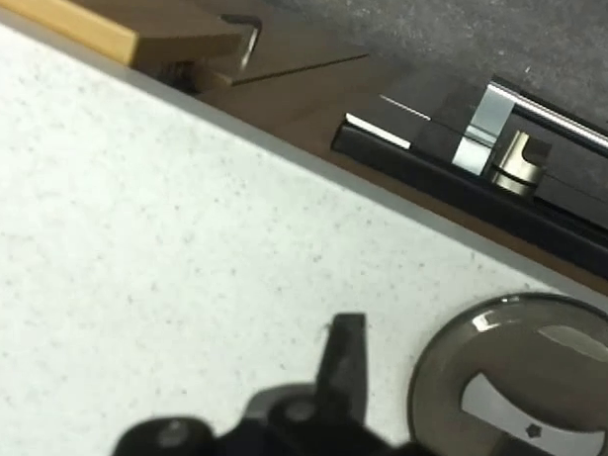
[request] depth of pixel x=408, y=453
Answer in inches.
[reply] Pixel x=408, y=453 sits about 3.7 in away.
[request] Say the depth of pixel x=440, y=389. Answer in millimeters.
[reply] It's about 315 mm away.
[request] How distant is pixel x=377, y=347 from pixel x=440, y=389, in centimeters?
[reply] My estimate is 3.5 cm.
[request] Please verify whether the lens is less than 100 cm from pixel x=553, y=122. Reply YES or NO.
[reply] YES.
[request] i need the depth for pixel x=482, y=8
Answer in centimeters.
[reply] 105.1 cm or so.
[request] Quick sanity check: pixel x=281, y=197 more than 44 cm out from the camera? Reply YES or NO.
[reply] NO.
